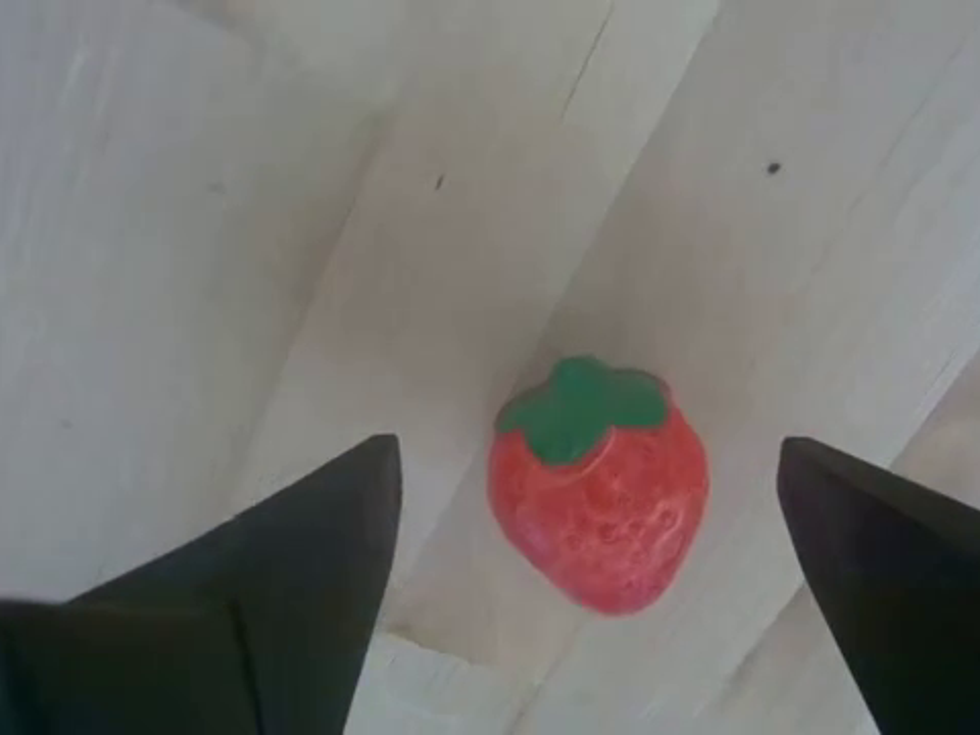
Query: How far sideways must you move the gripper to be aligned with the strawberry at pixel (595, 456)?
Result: Right: 0.3 cm.
